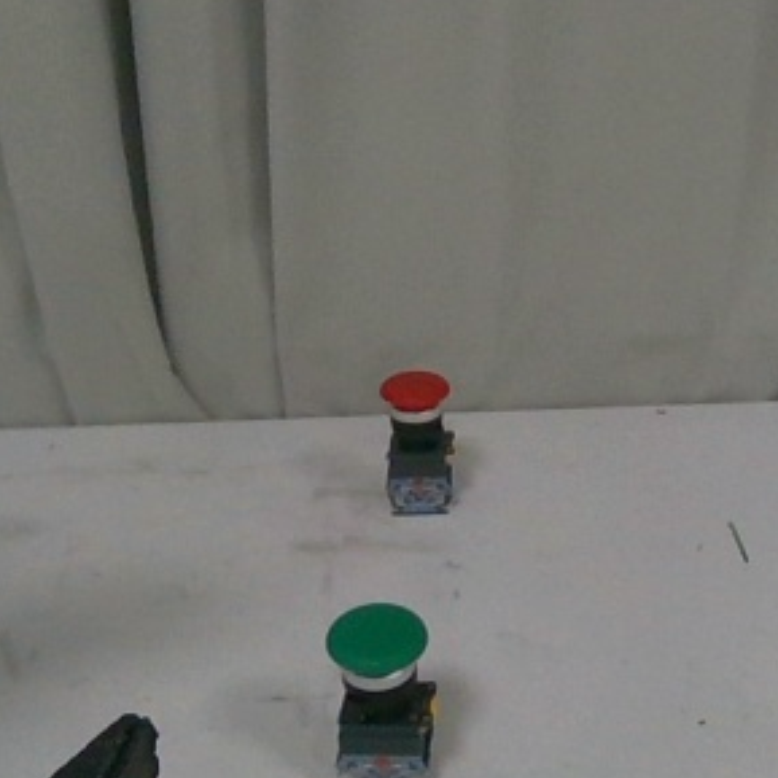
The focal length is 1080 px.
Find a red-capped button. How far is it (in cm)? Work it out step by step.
Position in the image: (407, 391)
Opposite edges: (380, 391), (450, 391)
Size in pixels = 450 - 380 = 70 px
True size ≈ 3.8 cm
Depth = focal length × true size / size in pixels = 1080 × 3.8 / 70 = 58.6 cm
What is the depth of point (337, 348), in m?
0.676
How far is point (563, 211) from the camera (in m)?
0.621
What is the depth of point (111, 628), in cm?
52.6
